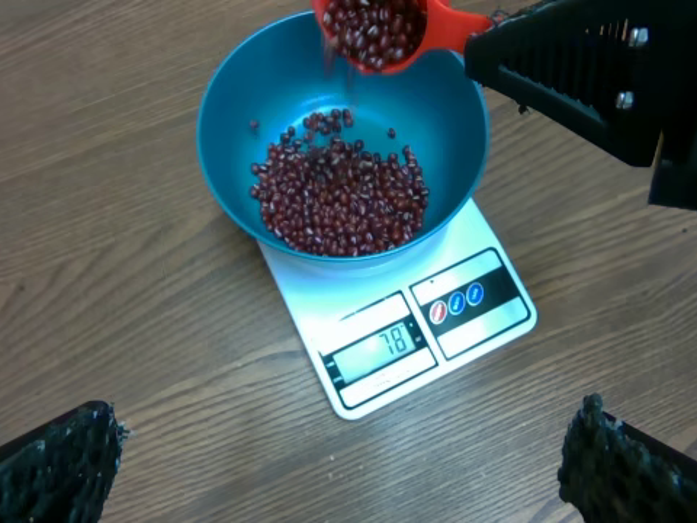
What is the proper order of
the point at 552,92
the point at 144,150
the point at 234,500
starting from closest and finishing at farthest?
the point at 552,92, the point at 234,500, the point at 144,150

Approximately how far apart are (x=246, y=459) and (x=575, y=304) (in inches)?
10.00

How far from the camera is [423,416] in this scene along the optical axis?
12.44 inches

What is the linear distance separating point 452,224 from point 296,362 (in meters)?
0.146

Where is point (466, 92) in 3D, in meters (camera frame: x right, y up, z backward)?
(0.072, 0.103, -0.286)

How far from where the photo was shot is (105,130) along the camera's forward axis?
0.393 meters

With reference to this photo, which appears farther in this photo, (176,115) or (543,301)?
(176,115)

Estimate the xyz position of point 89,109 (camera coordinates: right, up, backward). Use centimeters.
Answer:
(-22.1, 12.9, -40.0)

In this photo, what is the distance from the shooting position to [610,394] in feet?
1.050

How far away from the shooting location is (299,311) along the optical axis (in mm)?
318

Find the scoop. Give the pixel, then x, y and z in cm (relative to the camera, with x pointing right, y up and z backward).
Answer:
(384,26), at (1.6, 10.3, -20.7)

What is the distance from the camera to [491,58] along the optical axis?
185mm

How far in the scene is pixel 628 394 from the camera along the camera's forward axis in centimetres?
32.0

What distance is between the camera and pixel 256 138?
1.069 feet

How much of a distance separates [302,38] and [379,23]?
116 millimetres

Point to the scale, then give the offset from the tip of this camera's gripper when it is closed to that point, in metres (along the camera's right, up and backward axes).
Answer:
(463, 350), offset (0.078, -0.026, -0.220)

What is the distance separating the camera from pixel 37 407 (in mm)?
319

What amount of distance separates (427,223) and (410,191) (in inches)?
1.00

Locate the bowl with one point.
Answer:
(219,102)

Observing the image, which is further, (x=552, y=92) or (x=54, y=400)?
(x=54, y=400)
